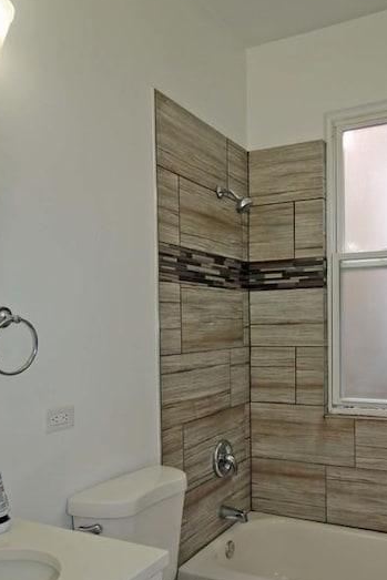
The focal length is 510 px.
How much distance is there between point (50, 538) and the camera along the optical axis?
124 cm

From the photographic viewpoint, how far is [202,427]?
2.35 meters

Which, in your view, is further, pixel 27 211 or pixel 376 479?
pixel 376 479

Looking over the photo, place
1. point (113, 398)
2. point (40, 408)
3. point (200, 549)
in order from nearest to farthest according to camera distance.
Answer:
1. point (40, 408)
2. point (113, 398)
3. point (200, 549)

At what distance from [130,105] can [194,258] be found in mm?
688

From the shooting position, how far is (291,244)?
2.74m

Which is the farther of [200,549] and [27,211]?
[200,549]

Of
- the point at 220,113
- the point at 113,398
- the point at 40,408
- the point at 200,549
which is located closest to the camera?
the point at 40,408

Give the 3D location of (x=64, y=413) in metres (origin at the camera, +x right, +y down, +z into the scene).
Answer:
(-0.41, 0.40, 1.66)

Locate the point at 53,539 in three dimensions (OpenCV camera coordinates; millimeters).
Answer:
(-335, 606, 1229)

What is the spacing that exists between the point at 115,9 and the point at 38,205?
88 cm

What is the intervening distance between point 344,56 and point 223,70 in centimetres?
62

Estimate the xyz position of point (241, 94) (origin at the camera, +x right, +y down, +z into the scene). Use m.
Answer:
(0.27, -1.05, 2.88)

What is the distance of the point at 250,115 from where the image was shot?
2934 millimetres

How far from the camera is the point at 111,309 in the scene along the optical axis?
188 centimetres

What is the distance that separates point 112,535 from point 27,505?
0.28 metres

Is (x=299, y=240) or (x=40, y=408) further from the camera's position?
(x=299, y=240)

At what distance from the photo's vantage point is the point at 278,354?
2.73 m

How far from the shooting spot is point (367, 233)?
2.59 meters

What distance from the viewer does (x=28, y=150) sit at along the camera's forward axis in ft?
5.30

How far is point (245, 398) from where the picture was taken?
9.04 ft

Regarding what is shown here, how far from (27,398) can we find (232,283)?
139 cm

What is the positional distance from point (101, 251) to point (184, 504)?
3.69 ft
